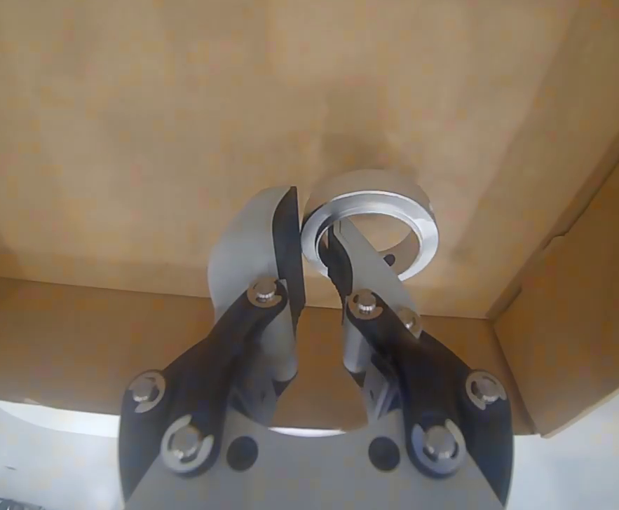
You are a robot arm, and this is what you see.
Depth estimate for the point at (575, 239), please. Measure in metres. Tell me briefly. From where the picture was taken, the point at (575, 239) is about 0.142m away.
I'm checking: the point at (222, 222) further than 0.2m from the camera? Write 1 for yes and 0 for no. 0
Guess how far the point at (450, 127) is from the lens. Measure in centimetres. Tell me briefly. The camera sees the point at (450, 127) at a depth of 11.9cm.
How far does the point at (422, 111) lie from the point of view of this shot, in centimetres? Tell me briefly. The depth of the point at (422, 111) is 11.6cm.
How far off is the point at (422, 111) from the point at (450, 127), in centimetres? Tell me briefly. The point at (422, 111) lies at a distance from the point at (450, 127) of about 1.3cm.
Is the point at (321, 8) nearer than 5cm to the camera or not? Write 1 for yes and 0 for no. 0
